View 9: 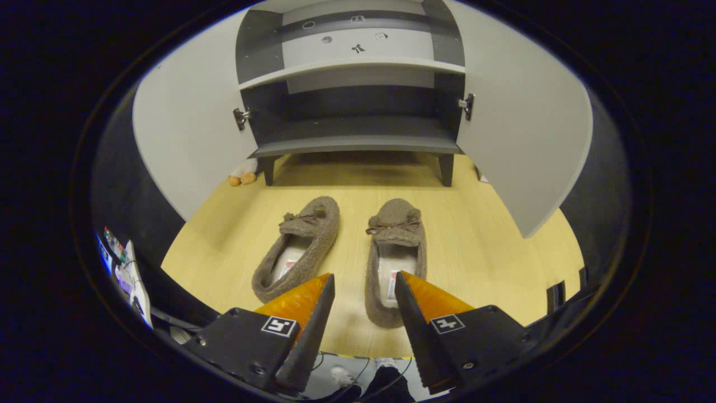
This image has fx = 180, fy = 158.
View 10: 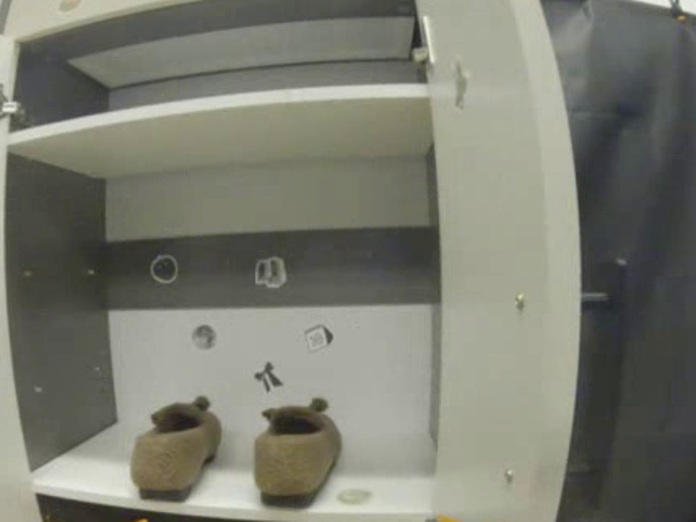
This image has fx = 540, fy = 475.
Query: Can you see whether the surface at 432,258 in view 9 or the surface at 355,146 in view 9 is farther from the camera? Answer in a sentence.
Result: The surface at 355,146 in view 9 lies farther out.
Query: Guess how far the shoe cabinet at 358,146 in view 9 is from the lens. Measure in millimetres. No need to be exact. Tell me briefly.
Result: Around 326 millimeters.
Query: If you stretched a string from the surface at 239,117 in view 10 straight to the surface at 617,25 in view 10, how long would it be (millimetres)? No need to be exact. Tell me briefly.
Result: Looks like 1054 millimeters.
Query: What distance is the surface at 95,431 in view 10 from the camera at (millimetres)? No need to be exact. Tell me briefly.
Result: Looks like 661 millimeters.
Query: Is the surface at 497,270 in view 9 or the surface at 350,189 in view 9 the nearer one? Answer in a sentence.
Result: The surface at 497,270 in view 9 is nearer the lens.
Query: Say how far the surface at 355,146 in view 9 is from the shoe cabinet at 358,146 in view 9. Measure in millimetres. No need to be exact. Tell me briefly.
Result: About 5 millimeters apart.
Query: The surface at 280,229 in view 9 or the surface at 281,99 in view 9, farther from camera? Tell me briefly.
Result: Looks like the surface at 281,99 in view 9.
